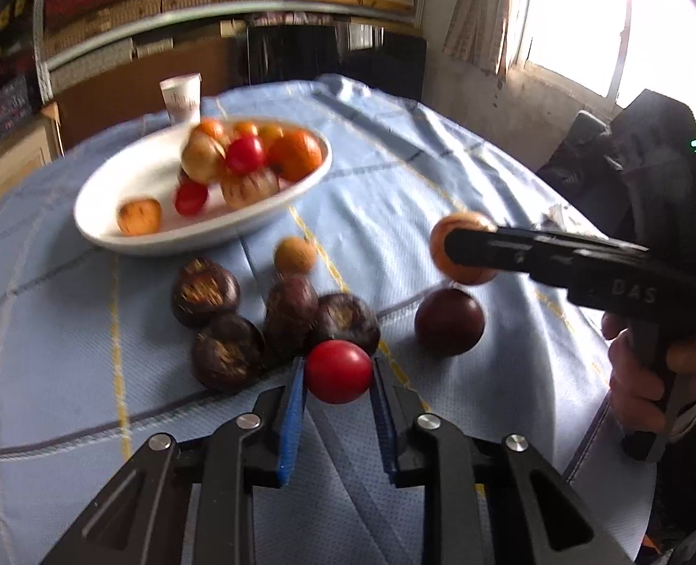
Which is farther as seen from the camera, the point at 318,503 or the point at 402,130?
the point at 402,130

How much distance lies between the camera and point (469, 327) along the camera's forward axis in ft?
0.478

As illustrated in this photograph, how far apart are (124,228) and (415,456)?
233 mm

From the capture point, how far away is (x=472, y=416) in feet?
0.456

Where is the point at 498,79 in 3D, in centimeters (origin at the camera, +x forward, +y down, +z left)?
(108.0, -103.4, -76.9)

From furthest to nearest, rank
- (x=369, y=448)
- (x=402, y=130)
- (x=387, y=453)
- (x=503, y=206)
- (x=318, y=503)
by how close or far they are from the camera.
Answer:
1. (x=402, y=130)
2. (x=503, y=206)
3. (x=369, y=448)
4. (x=318, y=503)
5. (x=387, y=453)

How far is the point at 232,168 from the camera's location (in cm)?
18.8

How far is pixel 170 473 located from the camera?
0.174ft

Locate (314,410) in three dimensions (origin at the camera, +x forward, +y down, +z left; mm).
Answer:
(137, 64, 16)

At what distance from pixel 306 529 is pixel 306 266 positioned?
148 mm

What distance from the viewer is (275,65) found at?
4.041 ft

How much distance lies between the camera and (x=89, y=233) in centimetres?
15.1

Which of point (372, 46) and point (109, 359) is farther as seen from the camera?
point (372, 46)

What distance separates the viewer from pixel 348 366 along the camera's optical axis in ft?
0.360

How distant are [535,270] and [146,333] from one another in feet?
0.707

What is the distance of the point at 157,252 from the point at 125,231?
4.4 centimetres

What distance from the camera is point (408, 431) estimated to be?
0.077m

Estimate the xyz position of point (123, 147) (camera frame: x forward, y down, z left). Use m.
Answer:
(0.346, -0.233, 0.372)

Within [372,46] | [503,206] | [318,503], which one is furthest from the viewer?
[372,46]

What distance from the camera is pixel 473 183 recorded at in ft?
1.031

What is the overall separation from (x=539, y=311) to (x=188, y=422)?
0.806 ft

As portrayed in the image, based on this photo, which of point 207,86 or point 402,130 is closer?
point 402,130

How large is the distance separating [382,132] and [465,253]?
315 mm
